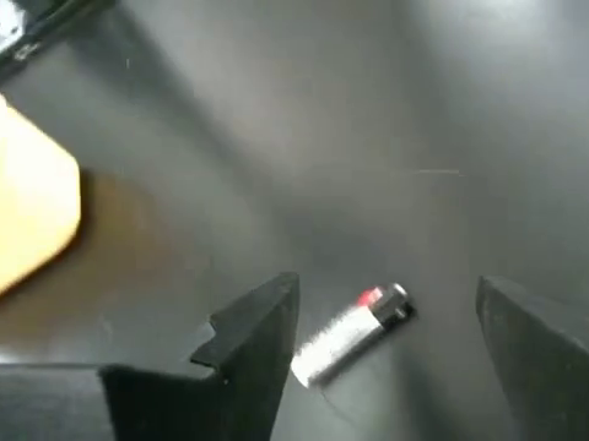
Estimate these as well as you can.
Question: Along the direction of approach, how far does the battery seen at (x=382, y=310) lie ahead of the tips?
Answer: 0.034 metres

